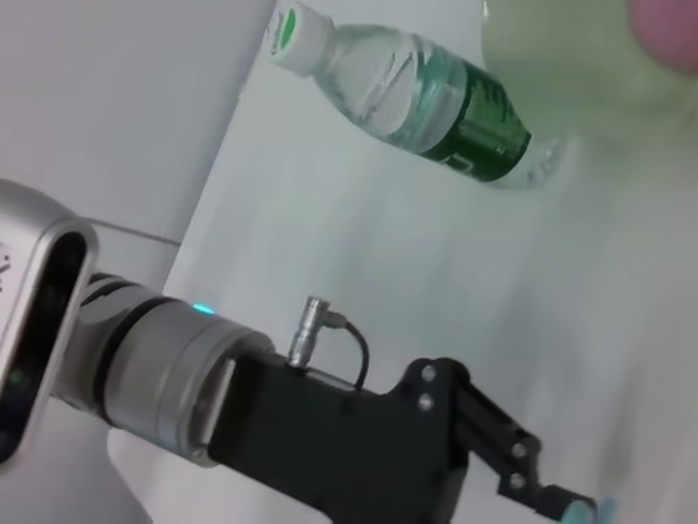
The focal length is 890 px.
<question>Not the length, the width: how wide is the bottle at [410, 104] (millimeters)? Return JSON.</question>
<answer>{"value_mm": 56}</answer>
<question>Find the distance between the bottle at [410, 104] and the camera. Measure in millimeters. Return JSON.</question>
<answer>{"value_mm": 453}</answer>
